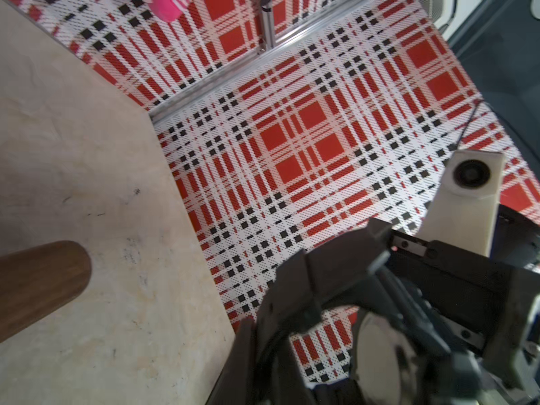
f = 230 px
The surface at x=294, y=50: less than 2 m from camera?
Yes.
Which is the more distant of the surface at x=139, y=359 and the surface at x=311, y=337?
The surface at x=311, y=337.
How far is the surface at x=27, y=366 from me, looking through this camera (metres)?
0.196 m.
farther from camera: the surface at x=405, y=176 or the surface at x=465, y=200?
The surface at x=405, y=176.
